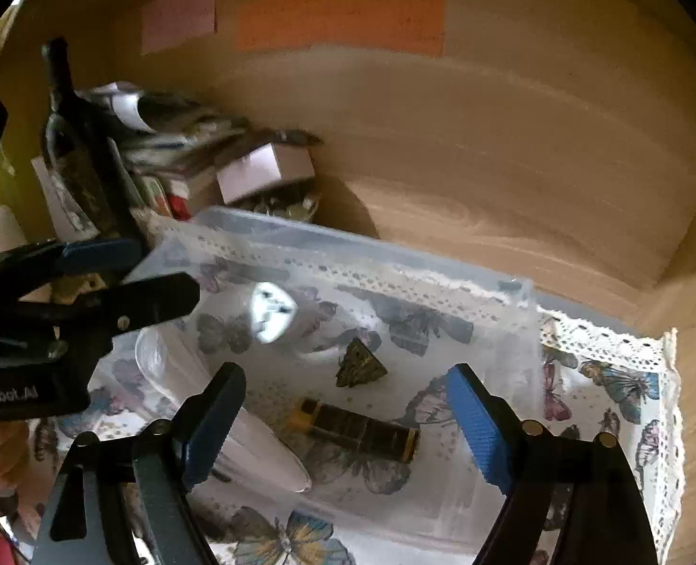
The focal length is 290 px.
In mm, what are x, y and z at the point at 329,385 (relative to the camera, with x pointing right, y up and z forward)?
(-13, -71, 192)

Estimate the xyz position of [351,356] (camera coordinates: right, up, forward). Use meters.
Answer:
(0.003, -0.049, 0.191)

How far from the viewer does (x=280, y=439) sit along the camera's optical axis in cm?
16.2

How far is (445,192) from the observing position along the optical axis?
26.8cm

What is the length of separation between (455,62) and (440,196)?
0.134m

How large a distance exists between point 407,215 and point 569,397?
23.7 centimetres

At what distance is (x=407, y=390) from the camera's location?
191 mm

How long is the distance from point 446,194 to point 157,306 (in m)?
0.261

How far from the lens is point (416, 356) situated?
212 mm

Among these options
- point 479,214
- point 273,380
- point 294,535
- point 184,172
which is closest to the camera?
point 294,535

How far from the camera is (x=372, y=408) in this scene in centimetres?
18.1

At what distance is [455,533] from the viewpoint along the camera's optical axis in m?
0.117

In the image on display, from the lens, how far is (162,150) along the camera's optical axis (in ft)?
0.687

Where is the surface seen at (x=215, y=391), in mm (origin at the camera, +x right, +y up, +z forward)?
(-41, -34, 80)

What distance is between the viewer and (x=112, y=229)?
8.80 inches

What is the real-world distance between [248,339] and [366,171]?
19.6 centimetres

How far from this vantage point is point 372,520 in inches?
5.00

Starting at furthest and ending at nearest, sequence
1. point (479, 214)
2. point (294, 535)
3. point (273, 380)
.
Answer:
point (479, 214) → point (273, 380) → point (294, 535)

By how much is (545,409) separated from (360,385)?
146 millimetres

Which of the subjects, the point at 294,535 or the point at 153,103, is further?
the point at 153,103

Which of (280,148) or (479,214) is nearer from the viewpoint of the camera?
(280,148)

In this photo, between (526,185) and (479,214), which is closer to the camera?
(526,185)

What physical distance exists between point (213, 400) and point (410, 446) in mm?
125
